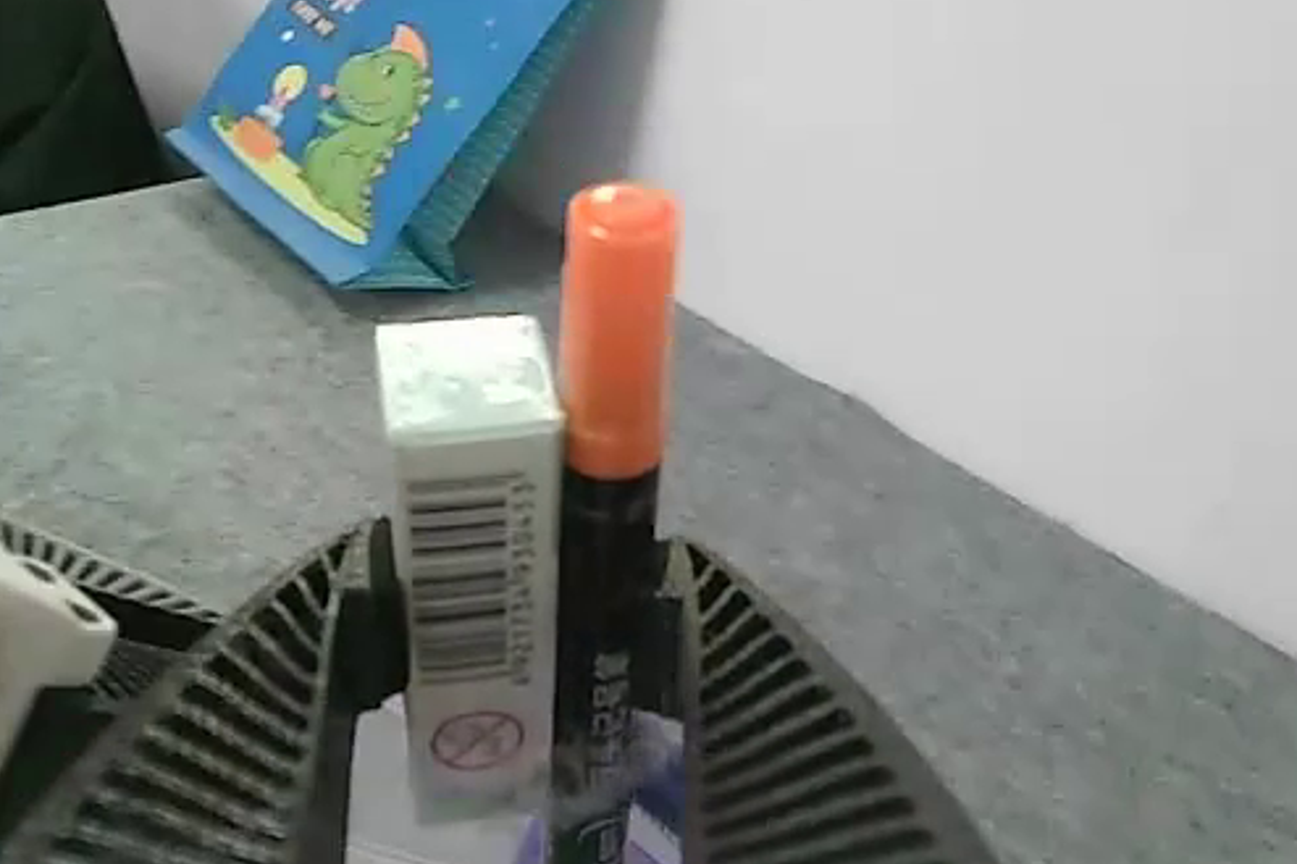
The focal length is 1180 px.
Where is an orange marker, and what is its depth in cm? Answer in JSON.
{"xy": [618, 340], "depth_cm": 10.8}
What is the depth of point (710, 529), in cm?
47.5
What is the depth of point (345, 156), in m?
0.614
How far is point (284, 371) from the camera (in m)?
0.532
